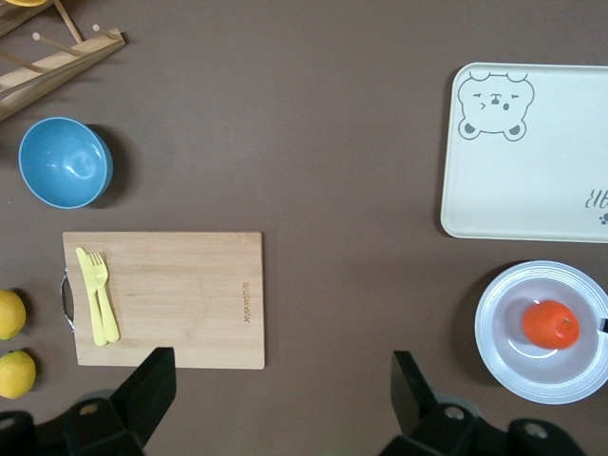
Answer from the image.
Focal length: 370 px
Q1. How far from the camera would you say the surface at (x=305, y=399) is?
A1. 654 millimeters

Q2. the plate seen at (x=585, y=375) further than 1000 millimeters from cam
Yes or no?
A2. No

Q3. Estimate depth: the orange seen at (x=550, y=325).
A3. 568 millimeters

Q4. Find the distance between the orange seen at (x=550, y=325) and the surface at (x=274, y=120).
A4. 537 millimeters

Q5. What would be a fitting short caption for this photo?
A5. Kitchen items on a brown tabletop

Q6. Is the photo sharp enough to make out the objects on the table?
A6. Yes, the objects are in clear focus and evenly lit.

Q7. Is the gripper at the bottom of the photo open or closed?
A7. The gripper is open, with its two black fingers spread apart.

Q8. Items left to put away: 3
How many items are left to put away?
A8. There are 3 items left to put away.

